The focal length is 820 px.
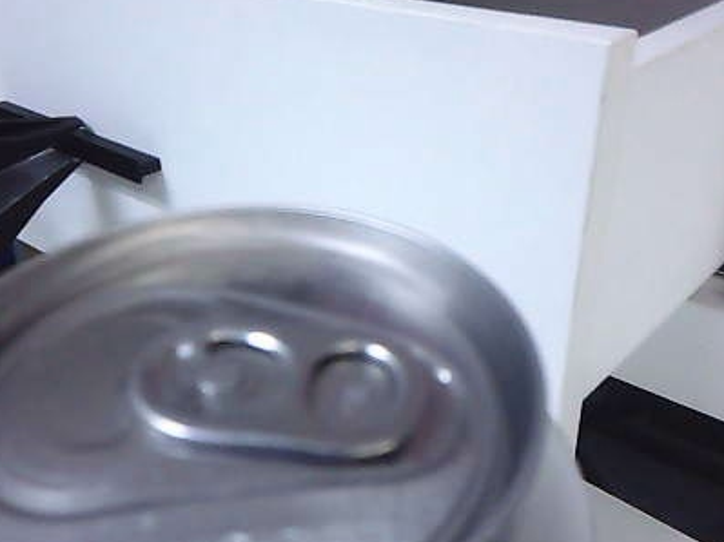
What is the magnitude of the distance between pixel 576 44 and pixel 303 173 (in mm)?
131

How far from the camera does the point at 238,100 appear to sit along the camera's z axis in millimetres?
350

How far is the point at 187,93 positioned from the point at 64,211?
0.151 m

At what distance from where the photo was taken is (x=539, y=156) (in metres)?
0.273

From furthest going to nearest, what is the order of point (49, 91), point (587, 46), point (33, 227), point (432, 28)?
point (33, 227)
point (49, 91)
point (432, 28)
point (587, 46)

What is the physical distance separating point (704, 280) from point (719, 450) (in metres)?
0.117

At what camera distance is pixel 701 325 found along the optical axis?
475 millimetres

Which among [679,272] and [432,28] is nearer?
[432,28]

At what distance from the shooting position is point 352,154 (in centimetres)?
32.2

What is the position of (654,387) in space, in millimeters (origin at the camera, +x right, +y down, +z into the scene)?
(180, 72, 511)

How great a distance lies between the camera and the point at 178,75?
0.368m

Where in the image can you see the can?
[229, 477]

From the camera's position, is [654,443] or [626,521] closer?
[626,521]

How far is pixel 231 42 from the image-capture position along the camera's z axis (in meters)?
0.338

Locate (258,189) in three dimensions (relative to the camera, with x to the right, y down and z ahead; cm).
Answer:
(-4.6, -3.6, 36.4)

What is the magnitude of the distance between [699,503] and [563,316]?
29.6 cm

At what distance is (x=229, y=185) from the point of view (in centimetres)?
37.6

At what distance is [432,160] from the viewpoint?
0.299 meters
